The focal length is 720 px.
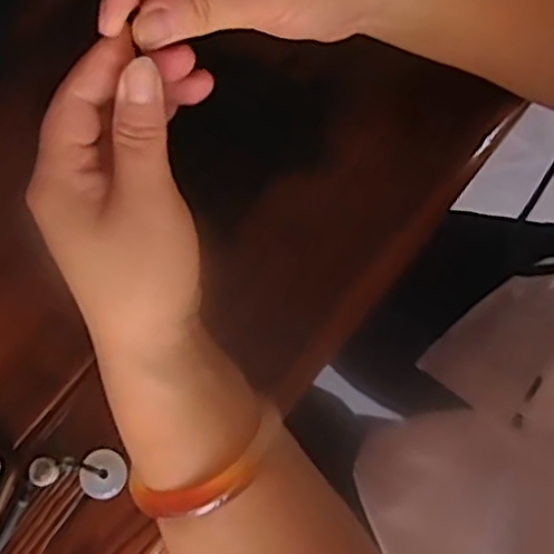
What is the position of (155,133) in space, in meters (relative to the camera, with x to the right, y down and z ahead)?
(-0.045, -0.053, 0.260)

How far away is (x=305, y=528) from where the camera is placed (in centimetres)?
30.6

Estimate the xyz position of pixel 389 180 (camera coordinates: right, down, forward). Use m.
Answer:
(0.061, -0.054, 0.396)

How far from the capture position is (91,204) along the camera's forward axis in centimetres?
25.8

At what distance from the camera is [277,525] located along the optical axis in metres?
0.302

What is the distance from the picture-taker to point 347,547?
12.83 inches

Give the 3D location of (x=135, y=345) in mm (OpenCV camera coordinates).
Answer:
(-54, 25, 275)

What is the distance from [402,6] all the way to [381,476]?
0.977ft

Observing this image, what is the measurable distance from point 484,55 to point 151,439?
0.747ft

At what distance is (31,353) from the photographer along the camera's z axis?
0.364m

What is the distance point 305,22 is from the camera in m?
0.279

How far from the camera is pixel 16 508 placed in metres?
0.338

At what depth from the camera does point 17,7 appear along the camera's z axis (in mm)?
398

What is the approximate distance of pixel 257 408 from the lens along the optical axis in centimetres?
31.0

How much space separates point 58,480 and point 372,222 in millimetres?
207
